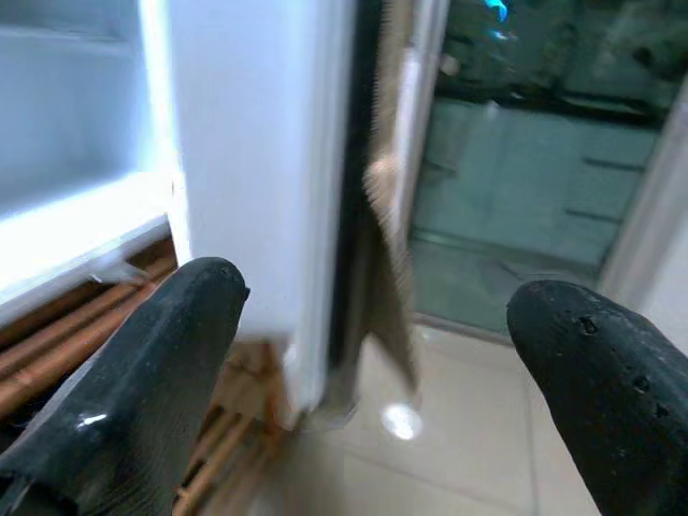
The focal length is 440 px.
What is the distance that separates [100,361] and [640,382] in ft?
0.256

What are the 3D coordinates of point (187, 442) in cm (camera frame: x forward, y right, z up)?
(7.2, -2.6, -3.1)

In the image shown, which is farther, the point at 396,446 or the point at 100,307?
the point at 396,446

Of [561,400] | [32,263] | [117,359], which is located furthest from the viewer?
[32,263]

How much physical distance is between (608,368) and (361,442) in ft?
3.233

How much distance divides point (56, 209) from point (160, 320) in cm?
53.2

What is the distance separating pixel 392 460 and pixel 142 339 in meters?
0.983

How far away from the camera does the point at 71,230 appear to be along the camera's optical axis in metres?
0.456

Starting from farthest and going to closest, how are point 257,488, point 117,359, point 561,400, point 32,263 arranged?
point 257,488 > point 32,263 > point 561,400 > point 117,359

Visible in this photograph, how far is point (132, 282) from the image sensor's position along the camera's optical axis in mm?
439

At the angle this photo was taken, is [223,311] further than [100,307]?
No

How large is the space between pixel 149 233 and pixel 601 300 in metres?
0.478

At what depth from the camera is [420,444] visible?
97.3 centimetres

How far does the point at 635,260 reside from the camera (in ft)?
3.416

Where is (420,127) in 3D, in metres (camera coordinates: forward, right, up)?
(1.062, 0.189, 0.302)

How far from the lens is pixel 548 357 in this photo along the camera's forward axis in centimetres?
8.4

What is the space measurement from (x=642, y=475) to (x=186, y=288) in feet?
0.252

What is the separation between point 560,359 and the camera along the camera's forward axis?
81mm

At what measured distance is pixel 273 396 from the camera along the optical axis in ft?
2.810

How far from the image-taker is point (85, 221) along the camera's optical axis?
1.563 feet

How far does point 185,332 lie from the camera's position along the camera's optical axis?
0.232 feet

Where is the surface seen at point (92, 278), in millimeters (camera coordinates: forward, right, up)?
(406, -234, -26)
